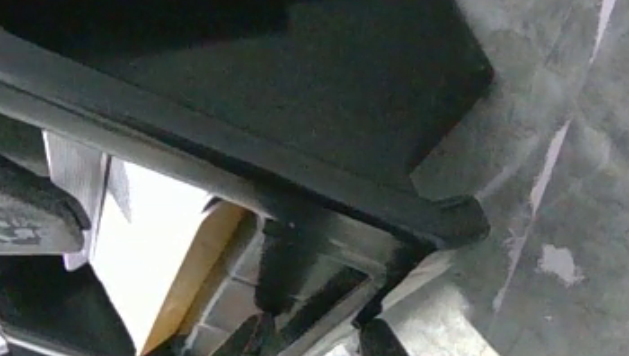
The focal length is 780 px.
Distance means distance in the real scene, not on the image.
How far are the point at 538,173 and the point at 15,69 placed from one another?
0.258 feet

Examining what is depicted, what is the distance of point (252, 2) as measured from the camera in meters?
0.120

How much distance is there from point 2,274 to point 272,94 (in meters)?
0.109

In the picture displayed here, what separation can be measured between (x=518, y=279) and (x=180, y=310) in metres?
0.070

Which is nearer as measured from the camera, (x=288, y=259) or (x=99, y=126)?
(x=99, y=126)

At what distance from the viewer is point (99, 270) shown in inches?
6.95

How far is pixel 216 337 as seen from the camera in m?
0.167

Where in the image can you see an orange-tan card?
(196,275)

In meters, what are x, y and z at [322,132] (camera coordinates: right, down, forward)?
(0.001, -0.006, 0.114)

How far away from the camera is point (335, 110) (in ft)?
0.383

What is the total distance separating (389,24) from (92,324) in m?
0.109

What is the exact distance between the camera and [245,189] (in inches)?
4.29

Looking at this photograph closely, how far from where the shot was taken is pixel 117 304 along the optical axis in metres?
0.177

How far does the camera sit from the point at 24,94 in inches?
3.74

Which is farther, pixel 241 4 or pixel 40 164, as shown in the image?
pixel 40 164

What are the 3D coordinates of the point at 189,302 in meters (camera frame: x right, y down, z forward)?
(-0.026, 0.026, 0.161)

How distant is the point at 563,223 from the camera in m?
0.122

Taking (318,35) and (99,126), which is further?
(318,35)
